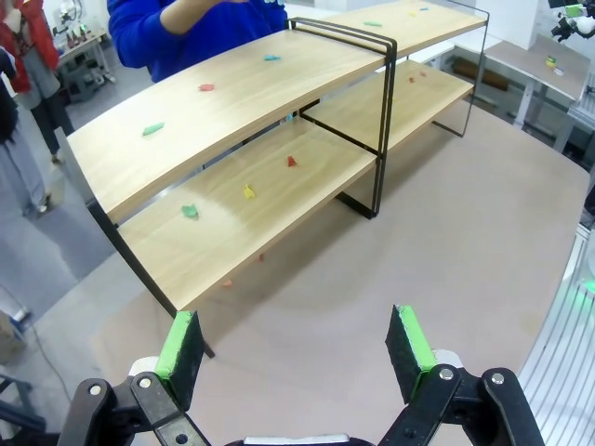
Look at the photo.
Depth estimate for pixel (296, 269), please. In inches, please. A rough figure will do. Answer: ~24 inches
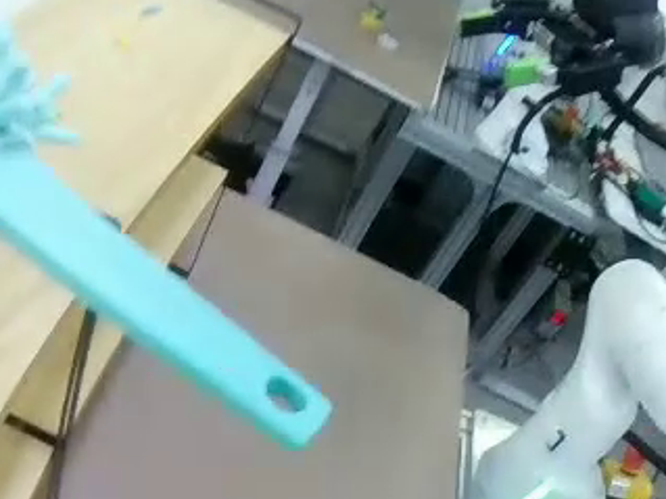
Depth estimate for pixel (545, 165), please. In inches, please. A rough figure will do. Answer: ~80 inches
